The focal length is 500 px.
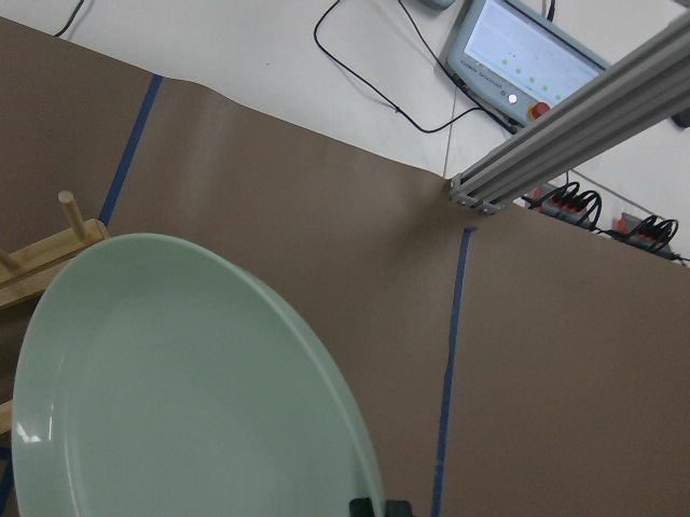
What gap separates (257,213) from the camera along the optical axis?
0.549 meters

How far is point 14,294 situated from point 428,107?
614 mm

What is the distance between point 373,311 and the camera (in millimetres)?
565

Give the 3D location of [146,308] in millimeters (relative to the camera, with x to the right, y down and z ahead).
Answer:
(-90, 22, 227)

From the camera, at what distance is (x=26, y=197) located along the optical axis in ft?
1.575

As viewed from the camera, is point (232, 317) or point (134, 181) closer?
point (232, 317)

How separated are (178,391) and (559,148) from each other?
16.33 inches

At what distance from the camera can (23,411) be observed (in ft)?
0.779

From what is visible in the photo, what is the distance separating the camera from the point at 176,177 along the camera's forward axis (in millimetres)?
530

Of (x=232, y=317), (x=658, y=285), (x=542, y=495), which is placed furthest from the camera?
(x=658, y=285)

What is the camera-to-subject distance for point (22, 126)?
493 millimetres

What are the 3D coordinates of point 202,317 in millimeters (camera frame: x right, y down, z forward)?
(-63, 25, 220)

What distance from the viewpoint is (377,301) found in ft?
1.869

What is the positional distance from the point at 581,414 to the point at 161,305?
57.4 cm

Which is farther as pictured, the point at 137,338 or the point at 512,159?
the point at 512,159

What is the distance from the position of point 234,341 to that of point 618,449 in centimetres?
60.2

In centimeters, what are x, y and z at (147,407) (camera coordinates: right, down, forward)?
(-9.1, 6.8, 23.0)

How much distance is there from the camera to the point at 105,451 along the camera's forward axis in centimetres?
23.7

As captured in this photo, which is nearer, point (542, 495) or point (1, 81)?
point (1, 81)

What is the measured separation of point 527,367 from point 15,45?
2.197 ft

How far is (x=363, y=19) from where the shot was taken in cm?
79.0

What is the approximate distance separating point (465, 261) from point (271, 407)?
447mm

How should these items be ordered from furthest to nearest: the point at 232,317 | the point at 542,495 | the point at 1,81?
the point at 542,495 > the point at 1,81 > the point at 232,317
